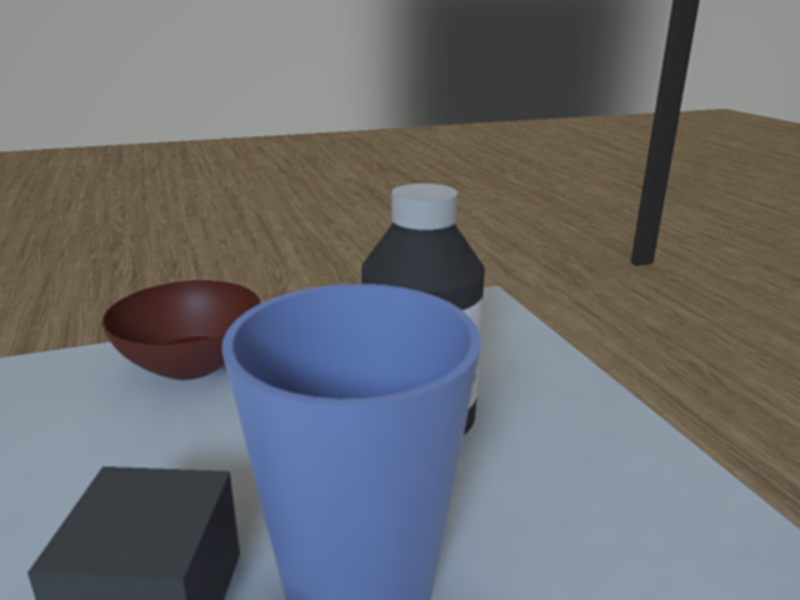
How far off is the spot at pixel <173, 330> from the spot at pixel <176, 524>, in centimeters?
21 cm
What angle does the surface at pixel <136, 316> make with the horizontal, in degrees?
62 degrees
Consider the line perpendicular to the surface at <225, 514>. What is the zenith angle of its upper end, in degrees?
90 degrees
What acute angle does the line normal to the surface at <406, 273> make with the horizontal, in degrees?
35 degrees
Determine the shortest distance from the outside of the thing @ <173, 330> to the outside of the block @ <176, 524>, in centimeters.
10 cm
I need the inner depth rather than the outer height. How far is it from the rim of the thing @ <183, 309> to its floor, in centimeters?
3 cm
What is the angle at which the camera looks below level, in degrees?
25 degrees
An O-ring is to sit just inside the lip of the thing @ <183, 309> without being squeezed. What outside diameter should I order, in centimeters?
9 cm
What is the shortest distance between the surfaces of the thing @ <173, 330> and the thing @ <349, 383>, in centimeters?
12 cm
